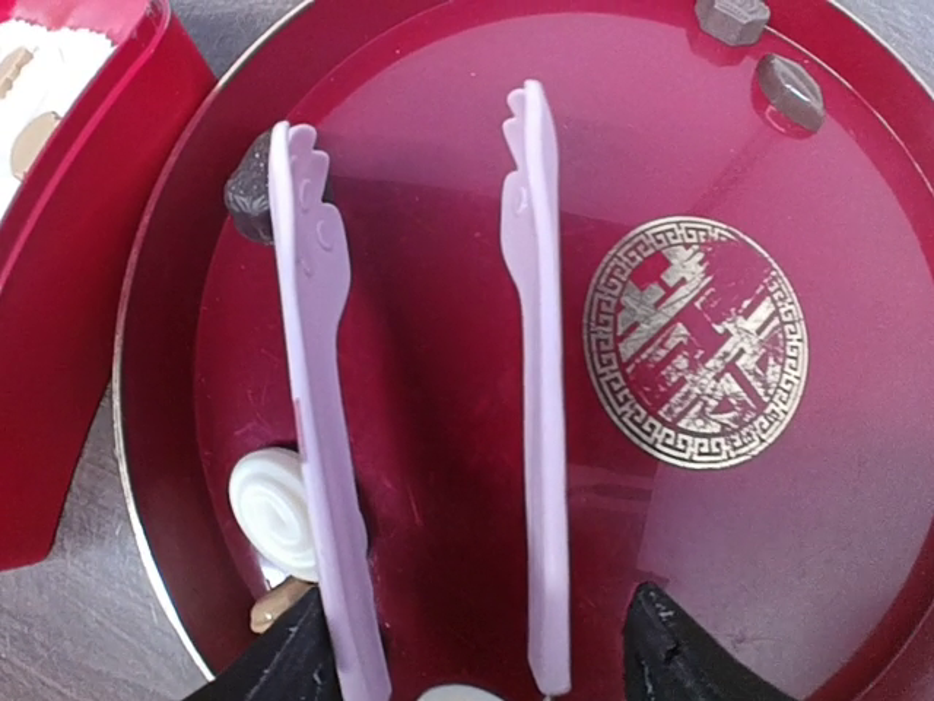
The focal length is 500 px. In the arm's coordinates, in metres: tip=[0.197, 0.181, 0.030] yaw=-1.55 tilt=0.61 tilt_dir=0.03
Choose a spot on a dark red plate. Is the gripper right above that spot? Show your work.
Dark red plate: pixel (796, 551)
Going straight down, the gripper lands at: (482, 585)
Offset right in the picture ≈ 0.089 m
Offset up in the picture ≈ -0.002 m
Picture right, in the arm's axes = (cos(yaw), sin(yaw)) = (cos(-1.55), sin(-1.55)) = (0.021, -1.000)
Picture up, in the arm's axes = (-sin(yaw), cos(yaw)) = (1.000, 0.021)
Move = offset right · picture right + offset up · picture up = 0.089 · (0.021, -1.000) + (-0.002) · (1.000, 0.021) = (0.000, -0.089) m
New position = tip + move = (0.197, 0.181) + (0.000, -0.089) = (0.197, 0.092) m
Length of the move = √(0.000² + (-0.089)²) = 0.089 m
Lined up (within 0.02 m)? 0.089 ≥ 0.02, so no
